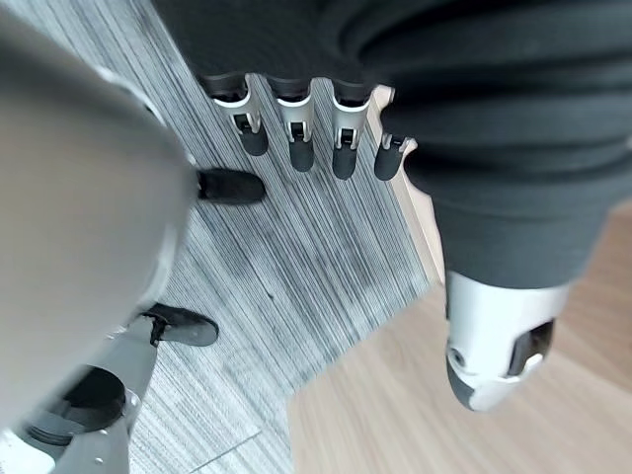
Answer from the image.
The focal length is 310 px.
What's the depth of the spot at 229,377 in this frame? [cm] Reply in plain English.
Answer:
In camera coordinates, the spot at 229,377 has a depth of 64.5 centimeters.
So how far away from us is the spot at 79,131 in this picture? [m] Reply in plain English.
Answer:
The spot at 79,131 lies at roughly 0.141 meters from the camera.
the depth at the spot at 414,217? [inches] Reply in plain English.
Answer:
From the viewpoint of this photo, the spot at 414,217 is 23.4 inches away.
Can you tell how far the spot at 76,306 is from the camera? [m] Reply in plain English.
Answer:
The spot at 76,306 has a depth from the camera of 0.142 meters.
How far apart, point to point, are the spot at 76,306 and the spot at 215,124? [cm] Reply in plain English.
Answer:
The actual distance between the spot at 76,306 and the spot at 215,124 is close to 45.7 centimeters.
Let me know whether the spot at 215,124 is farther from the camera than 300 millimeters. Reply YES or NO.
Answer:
YES
